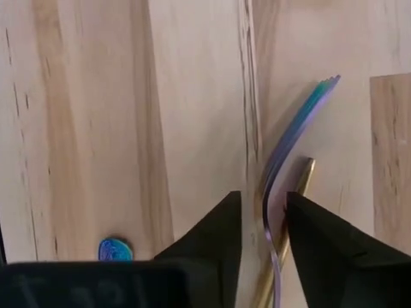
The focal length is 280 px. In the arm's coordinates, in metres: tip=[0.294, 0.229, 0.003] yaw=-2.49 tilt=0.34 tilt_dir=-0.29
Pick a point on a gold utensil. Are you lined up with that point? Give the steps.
Gold utensil: pixel (307, 175)
Going straight down, the gripper lands at: (269, 197)
Error right in the image ≈ 0.014 m
Error up in the image ≈ 0.009 m
Image right, in the arm's axes = (cos(yaw), sin(yaw)) = (cos(-2.49), sin(-2.49)) = (-0.795, -0.606)
Image up, in the arm's axes = (-sin(yaw), cos(yaw)) = (0.606, -0.795)
Move = error right · image right + error up · image up = 0.014 · (-0.795, -0.606) + 0.009 · (0.606, -0.795) = (-0.006, -0.016) m
Target = tip + move = (0.294, 0.229) + (-0.006, -0.016) = (0.288, 0.213) m
Distance to move = √((-0.006)² + (-0.016)²) = 0.017 m
Lined up (within 0.02 m)? 0.017 < 0.02, so yes
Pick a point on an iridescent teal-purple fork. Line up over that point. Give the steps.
Iridescent teal-purple fork: pixel (292, 128)
Going straight down, the gripper lands at: (269, 197)
Error right in the image ≈ 0.008 m
Error up in the image ≈ 0.028 m
Image right, in the arm's axes = (cos(yaw), sin(yaw)) = (cos(-2.49), sin(-2.49)) = (-0.795, -0.606)
Image up, in the arm's axes = (-sin(yaw), cos(yaw)) = (0.606, -0.795)
Move = error right · image right + error up · image up = 0.008 · (-0.795, -0.606) + 0.028 · (0.606, -0.795) = (0.011, -0.027) m
Target = tip + move = (0.294, 0.229) + (0.011, -0.027) = (0.305, 0.202) m
Distance to move = √(0.011² + (-0.027)²) = 0.029 m
Lined up before moving (within 0.02 m)? 0.029 ≥ 0.02, so no
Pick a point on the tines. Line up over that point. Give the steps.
Tines: pixel (327, 83)
Going straight down, the gripper lands at: (269, 197)
Error right in the image ≈ 0.022 m
Error up in the image ≈ 0.045 m
Image right, in the arm's axes = (cos(yaw), sin(yaw)) = (cos(-2.49), sin(-2.49)) = (-0.795, -0.606)
Image up, in the arm's axes = (-sin(yaw), cos(yaw)) = (0.606, -0.795)
Move = error right · image right + error up · image up = 0.022 · (-0.795, -0.606) + 0.045 · (0.606, -0.795) = (0.010, -0.049) m
Target = tip + move = (0.294, 0.229) + (0.010, -0.049) = (0.304, 0.180) m
Distance to move = √(0.010² + (-0.049)²) = 0.050 m
Lined up before moving (within 0.02 m)? 0.050 ≥ 0.02, so no
